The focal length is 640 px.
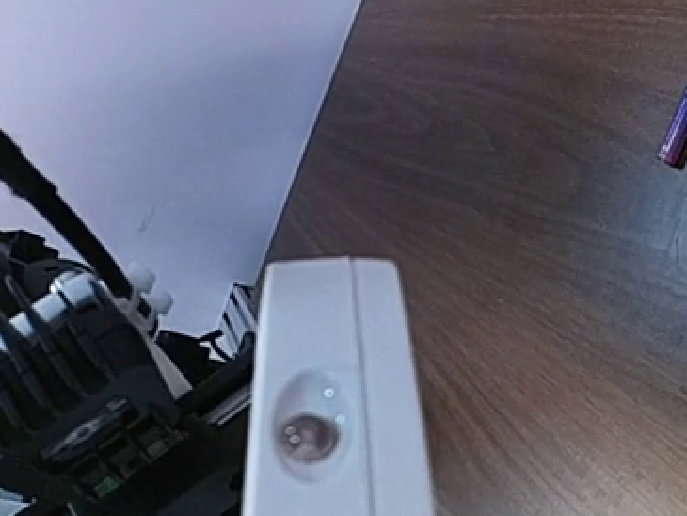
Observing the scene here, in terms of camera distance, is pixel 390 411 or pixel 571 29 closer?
pixel 390 411

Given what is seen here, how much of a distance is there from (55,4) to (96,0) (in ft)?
0.160

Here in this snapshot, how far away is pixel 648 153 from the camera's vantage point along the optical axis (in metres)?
0.303

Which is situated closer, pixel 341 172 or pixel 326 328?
pixel 326 328

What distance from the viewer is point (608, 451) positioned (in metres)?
0.281

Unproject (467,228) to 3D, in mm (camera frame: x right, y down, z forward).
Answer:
(84, -20, 429)

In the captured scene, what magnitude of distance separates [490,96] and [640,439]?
0.873 ft

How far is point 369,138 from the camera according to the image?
59.3cm

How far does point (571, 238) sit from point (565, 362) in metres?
0.069

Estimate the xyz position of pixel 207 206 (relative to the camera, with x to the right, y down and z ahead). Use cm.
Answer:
(-16.7, -6.3, 77.4)

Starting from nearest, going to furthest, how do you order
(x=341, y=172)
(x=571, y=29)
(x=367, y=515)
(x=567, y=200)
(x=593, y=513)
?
(x=367, y=515) < (x=593, y=513) < (x=567, y=200) < (x=571, y=29) < (x=341, y=172)

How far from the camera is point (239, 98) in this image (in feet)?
2.442

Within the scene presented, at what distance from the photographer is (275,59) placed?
743 millimetres

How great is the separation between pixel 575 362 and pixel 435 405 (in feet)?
0.392

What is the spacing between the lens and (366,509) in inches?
2.52

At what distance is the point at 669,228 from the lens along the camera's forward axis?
28.3 cm

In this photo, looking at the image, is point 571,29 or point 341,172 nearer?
point 571,29

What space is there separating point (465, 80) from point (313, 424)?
1.442 feet

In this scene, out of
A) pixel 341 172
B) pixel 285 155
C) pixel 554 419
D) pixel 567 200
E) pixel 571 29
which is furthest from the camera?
pixel 285 155

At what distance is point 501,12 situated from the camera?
0.448 meters

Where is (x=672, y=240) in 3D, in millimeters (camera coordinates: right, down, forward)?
(158, -7, 279)

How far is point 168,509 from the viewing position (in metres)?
0.147

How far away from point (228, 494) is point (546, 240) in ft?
0.852
